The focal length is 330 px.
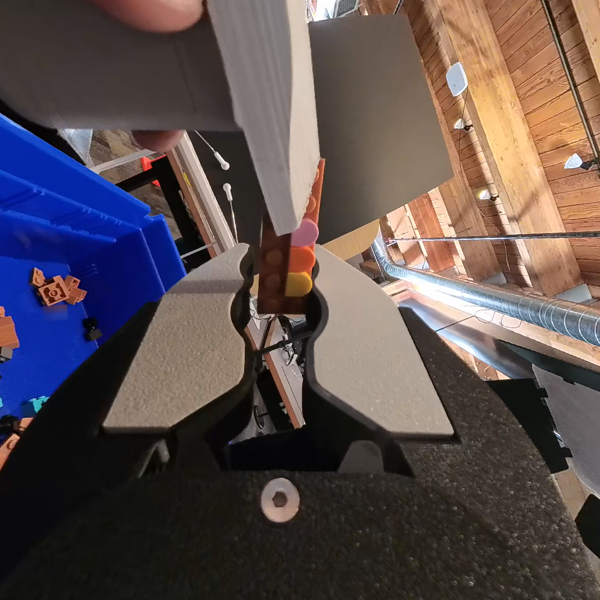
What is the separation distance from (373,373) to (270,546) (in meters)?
0.040

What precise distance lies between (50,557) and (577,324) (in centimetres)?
308.3

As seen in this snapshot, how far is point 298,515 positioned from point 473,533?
0.025 m

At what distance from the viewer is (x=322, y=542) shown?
0.049 meters

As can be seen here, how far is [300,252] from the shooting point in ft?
0.313

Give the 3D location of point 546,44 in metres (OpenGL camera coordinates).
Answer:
(1.910, 2.003, -2.506)

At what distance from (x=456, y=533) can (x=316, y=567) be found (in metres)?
0.021

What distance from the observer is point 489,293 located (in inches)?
136.74

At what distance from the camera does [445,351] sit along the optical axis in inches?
3.36

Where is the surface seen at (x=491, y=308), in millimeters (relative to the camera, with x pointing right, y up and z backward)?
(1925, -48, -3505)

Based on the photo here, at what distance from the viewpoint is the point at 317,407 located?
0.075 metres

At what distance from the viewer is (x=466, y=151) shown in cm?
403.0

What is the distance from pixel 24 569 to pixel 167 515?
0.018m

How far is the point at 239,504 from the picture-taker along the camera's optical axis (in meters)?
0.052

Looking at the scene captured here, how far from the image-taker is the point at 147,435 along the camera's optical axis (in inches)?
2.49

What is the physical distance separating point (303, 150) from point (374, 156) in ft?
1.558

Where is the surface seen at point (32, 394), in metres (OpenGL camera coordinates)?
(-0.183, -0.063, -0.221)

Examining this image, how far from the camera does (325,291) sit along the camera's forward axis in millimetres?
101
